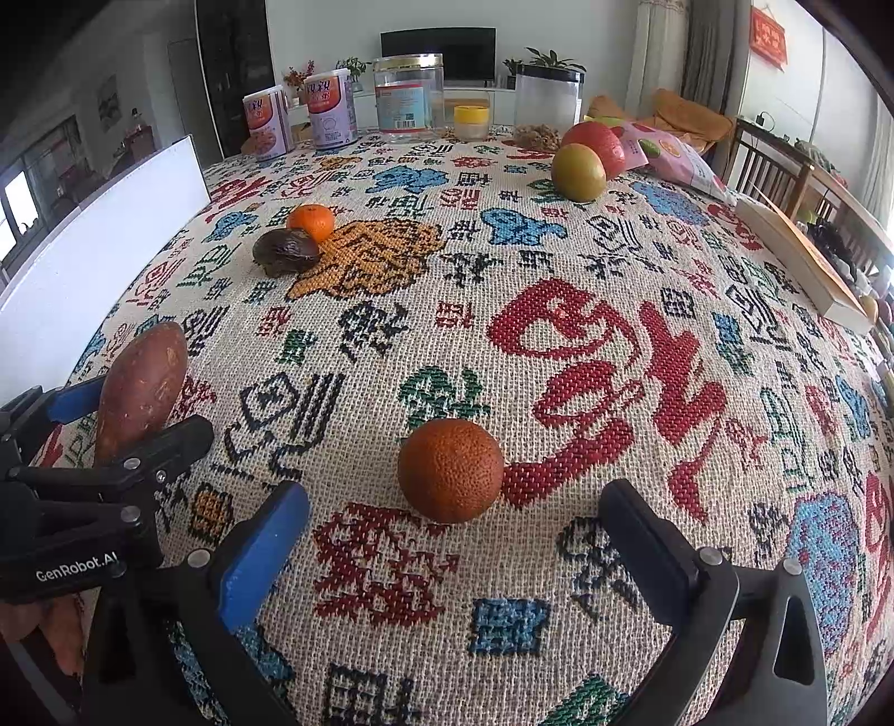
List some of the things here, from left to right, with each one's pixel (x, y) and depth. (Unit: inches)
- dark avocado: [280, 252]; 6.4 in
- brown orange fruit: [318, 221]; 7.6 in
- brown orange fruit: [450, 471]; 3.6 in
- yellow lid small jar: [471, 123]; 13.4 in
- yellow-green round fruit: [578, 173]; 8.8 in
- red apple: [597, 135]; 9.3 in
- pink plastic bag: [671, 159]; 11.1 in

